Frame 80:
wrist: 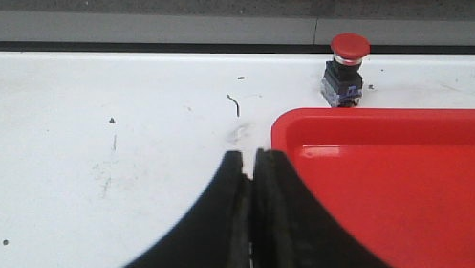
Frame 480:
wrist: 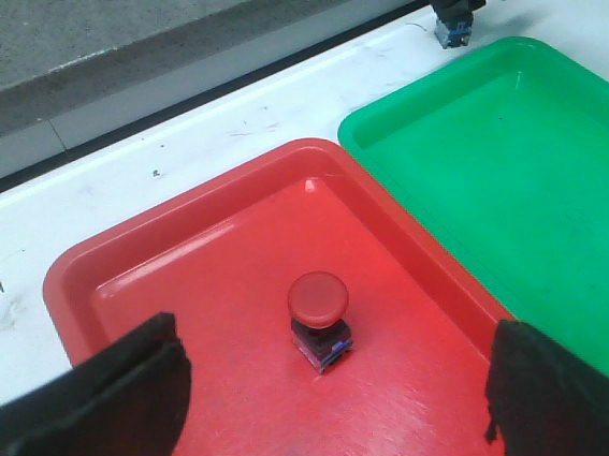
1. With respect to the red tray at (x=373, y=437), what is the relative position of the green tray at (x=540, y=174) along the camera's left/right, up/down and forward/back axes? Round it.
Right 16 centimeters, then up 19 centimeters, then forward 14 centimeters
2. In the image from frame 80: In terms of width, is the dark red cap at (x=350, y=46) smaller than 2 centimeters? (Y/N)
N
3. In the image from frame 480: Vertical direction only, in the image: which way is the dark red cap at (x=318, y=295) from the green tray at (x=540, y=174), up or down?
Down
